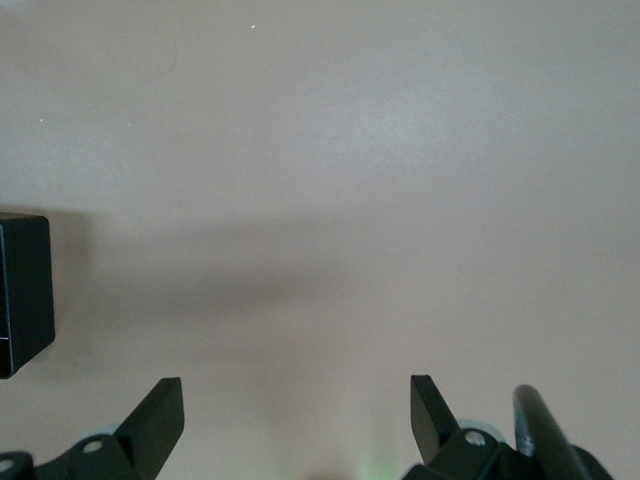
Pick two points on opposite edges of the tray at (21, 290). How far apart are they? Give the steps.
Physical size ~ 23.0 cm
Edges: (27, 215), (27, 362)
Size in pixels = 362 - 215 = 147 px
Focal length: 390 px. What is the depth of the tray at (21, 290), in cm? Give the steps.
Distance = focal length * physical size / size in pixels = 390 * 23.0 / 147 = 61.0 cm
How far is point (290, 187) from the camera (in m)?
0.605
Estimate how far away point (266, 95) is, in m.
0.581
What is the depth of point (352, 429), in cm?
67.8
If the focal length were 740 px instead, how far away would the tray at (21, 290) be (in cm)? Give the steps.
Distance = focal length * physical size / size in pixels = 740 * 23.0 / 147 = 115.8 cm
